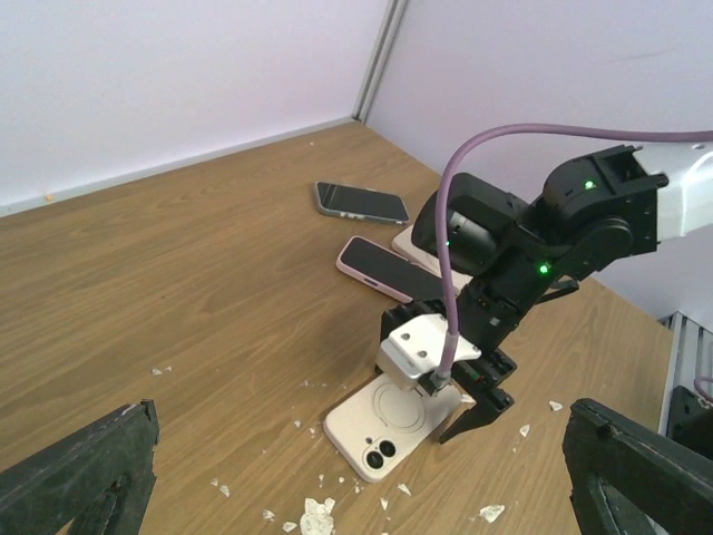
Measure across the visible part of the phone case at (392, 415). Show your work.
True span ≈ 7.4 cm
Edges: (365, 386), (418, 444)
Apparent span = √((418 − 365)² + (444 − 386)²) = 79 px
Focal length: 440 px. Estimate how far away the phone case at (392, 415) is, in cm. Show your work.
Depth = focal length × true span / apparent span = 440 × 7.4 / 79 = 41.2 cm
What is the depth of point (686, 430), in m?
0.528
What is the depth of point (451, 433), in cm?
40.5
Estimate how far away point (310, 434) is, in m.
0.402
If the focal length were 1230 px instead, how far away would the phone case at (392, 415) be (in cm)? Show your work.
Depth = focal length × true span / apparent span = 1230 × 7.4 / 79 = 115.2 cm
